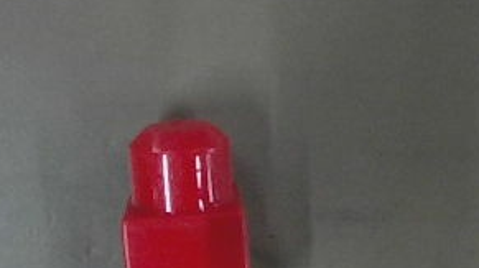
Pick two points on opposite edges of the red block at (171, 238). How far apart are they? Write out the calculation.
Real size ≈ 3.0 cm
Opposite edges: (124, 242), (245, 232)
Apparent size = √((245 − 124)² + (242 − 232)²) = 121 px
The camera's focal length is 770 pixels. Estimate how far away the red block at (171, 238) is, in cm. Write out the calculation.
Distance from the camera = focal length × real size / apparent size = 770 × 3.0 / 121 = 19.1 cm
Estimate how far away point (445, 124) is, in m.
0.22
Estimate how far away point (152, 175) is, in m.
0.19
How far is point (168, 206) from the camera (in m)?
0.19
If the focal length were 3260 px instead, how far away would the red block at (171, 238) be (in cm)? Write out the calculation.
Distance from the camera = focal length × real size / apparent size = 3260 × 3.0 / 121 = 80.8 cm
